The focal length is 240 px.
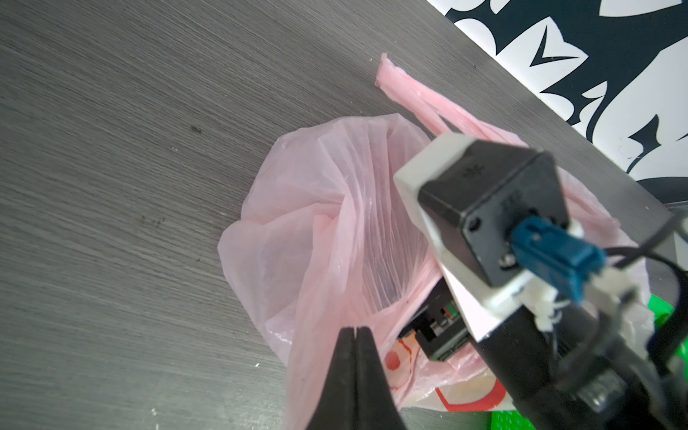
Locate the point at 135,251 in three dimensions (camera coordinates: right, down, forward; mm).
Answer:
(-163, 32, 180)

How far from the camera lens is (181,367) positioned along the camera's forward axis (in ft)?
0.587

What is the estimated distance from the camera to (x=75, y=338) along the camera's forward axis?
160 millimetres

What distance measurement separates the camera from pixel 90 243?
0.562ft

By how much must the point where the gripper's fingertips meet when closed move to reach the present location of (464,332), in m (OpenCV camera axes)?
(0.058, 0.010, 0.029)

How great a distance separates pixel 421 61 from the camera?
13.42 inches

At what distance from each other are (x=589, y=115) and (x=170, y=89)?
0.704 meters

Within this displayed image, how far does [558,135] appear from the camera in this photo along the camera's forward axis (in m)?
0.451

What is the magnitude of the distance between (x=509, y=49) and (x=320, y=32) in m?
0.358

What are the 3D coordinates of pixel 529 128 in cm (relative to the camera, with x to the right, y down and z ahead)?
(30.6, -12.6, 41.8)

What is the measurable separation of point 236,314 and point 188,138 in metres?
0.147

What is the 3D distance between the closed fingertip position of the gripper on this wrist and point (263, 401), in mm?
158

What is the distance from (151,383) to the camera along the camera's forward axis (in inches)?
6.73

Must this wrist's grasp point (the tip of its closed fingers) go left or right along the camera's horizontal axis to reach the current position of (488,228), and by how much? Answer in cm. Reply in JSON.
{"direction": "right", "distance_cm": 4.5}

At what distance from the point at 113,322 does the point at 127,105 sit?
0.156m

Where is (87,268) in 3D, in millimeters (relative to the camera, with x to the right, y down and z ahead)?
(-186, 42, 168)

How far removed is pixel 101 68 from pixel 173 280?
0.552 ft

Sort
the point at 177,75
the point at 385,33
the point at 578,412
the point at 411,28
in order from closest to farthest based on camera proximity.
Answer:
the point at 578,412, the point at 177,75, the point at 385,33, the point at 411,28

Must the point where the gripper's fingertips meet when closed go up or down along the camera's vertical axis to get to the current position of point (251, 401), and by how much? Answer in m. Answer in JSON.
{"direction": "down", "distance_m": 0.096}

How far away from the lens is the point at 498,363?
12.2cm

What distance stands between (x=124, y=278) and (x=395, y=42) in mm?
374

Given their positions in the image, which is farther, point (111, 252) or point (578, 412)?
point (111, 252)

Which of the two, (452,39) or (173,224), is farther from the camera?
(452,39)

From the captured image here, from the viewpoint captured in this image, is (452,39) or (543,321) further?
(452,39)

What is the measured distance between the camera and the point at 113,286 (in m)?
0.172

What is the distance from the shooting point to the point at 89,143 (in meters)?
0.181

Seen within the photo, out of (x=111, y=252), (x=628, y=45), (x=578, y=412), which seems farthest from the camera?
(x=628, y=45)
